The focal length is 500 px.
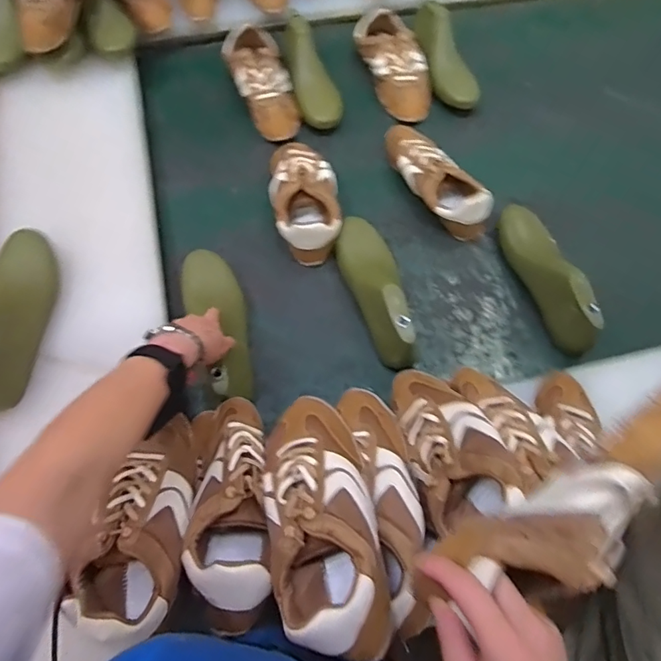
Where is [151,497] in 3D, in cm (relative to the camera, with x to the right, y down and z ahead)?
(-18.0, 16.8, 50.4)

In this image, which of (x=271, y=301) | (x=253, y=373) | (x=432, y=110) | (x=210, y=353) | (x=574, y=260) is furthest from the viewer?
(x=432, y=110)

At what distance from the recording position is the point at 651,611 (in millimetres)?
451

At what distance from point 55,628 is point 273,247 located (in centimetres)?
56.6

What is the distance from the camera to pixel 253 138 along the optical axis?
2.972 feet

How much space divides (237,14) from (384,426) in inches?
35.27

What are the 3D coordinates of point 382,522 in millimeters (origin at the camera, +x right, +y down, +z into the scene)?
(50, 183, 477)

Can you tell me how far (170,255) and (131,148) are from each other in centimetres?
21.3

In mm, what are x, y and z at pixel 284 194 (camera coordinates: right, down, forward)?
(-73, -215, 790)

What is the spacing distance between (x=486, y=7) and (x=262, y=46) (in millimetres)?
526

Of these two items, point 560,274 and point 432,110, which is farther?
point 432,110

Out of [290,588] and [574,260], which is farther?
[574,260]

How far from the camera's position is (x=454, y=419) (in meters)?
0.535

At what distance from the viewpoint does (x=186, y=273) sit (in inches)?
29.59

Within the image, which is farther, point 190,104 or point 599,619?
point 190,104

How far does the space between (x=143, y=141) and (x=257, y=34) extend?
12.14 inches

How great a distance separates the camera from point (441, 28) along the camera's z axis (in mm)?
957

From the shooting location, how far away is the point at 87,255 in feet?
2.378

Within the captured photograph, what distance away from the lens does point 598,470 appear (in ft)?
1.057

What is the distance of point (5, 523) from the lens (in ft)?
0.940

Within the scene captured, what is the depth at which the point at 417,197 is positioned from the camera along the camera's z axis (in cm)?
84.3

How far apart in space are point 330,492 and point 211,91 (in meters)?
0.795

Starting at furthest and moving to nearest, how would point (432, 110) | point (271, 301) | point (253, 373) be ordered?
point (432, 110), point (271, 301), point (253, 373)
